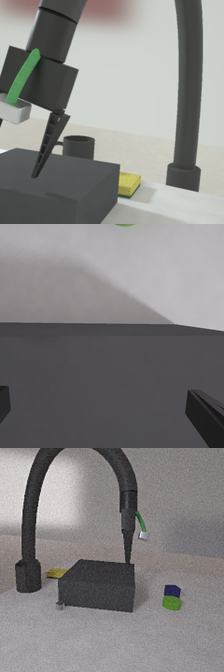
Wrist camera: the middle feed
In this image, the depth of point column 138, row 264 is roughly 20 centimeters.
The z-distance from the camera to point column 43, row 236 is 17 centimeters.
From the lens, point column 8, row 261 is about 16 centimeters away.
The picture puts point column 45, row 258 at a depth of 17 centimeters.
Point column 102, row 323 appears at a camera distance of 19 centimeters.
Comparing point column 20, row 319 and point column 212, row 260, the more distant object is point column 212, row 260.
